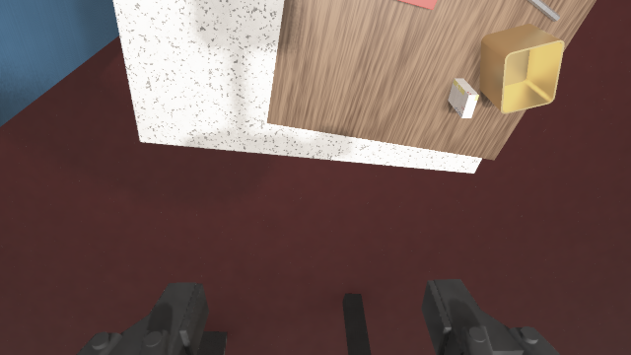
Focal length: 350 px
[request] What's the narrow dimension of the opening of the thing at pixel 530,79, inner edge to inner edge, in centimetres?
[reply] 5.6 cm
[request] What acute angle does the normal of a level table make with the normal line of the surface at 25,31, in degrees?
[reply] 90 deg
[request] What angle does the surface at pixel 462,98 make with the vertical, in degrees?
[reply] 1 deg
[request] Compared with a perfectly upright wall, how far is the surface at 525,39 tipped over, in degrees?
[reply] 0 deg
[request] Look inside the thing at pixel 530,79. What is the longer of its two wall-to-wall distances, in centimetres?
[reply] 7.1 cm
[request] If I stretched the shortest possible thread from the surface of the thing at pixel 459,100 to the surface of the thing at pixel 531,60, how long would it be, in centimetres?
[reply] 2.1 cm
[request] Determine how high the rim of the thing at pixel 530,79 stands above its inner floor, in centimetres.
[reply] 6.0 cm
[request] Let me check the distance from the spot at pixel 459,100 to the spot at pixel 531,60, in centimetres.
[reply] 9.9 cm
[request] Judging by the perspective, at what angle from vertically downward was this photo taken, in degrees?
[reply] 38 deg
